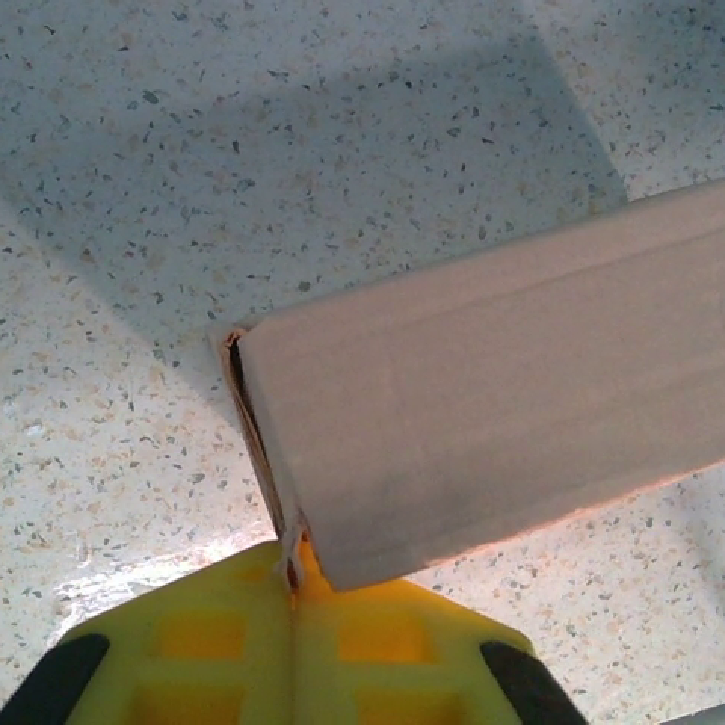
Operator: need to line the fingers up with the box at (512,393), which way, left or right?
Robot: right
